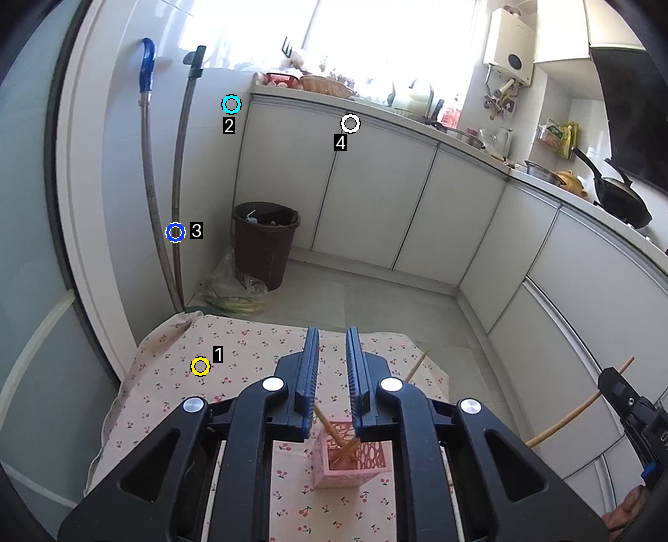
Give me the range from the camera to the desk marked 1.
approximately 37.8 cm
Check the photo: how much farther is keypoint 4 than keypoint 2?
approximately 19.2 cm
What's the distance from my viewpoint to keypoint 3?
approximately 49.8 cm
